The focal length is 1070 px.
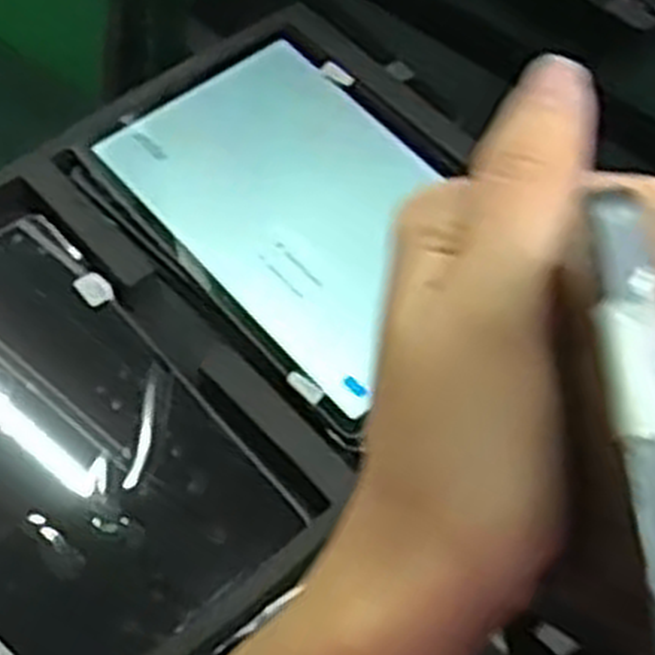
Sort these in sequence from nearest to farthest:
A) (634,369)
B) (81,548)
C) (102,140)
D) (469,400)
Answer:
(634,369), (469,400), (81,548), (102,140)

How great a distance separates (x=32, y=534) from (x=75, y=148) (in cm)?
24.5

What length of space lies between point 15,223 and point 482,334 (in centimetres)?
48.7

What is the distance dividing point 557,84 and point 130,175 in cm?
45.2

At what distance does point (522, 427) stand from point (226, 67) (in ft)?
1.758

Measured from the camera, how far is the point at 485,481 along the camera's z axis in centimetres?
19.1

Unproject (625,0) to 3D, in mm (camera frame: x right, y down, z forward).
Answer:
(292, -320, 1113)

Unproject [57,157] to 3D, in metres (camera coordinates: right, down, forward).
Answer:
(-0.162, -0.102, 0.642)

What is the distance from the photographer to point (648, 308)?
15.9cm

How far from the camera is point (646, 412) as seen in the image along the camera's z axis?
15.4 cm

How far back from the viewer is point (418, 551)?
0.199 m

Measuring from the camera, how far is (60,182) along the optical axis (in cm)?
63.7

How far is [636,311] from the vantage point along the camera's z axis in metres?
0.160

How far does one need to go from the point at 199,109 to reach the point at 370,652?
0.509 metres

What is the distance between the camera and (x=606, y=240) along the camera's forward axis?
0.542 feet

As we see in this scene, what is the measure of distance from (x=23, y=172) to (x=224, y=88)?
0.443 ft

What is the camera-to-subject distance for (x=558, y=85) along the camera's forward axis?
218mm

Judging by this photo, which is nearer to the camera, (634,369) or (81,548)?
(634,369)

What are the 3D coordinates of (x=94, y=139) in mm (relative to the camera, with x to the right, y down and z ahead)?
(-141, -113, 649)

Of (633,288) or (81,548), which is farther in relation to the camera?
(81,548)

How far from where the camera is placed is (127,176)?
638 mm

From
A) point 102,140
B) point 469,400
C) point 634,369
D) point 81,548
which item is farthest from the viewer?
point 102,140
